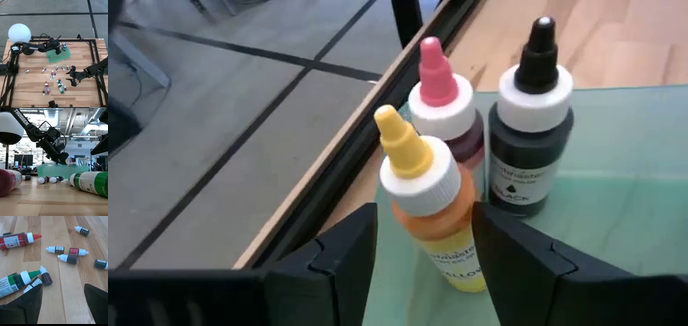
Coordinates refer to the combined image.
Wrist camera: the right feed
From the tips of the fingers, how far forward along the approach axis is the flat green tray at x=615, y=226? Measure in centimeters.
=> About 4.2 cm, forward only.
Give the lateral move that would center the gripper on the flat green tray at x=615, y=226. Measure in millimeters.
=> Just about 108 mm to the right.
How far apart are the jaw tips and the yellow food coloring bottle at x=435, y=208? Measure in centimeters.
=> The yellow food coloring bottle at x=435, y=208 is 1.0 cm away.
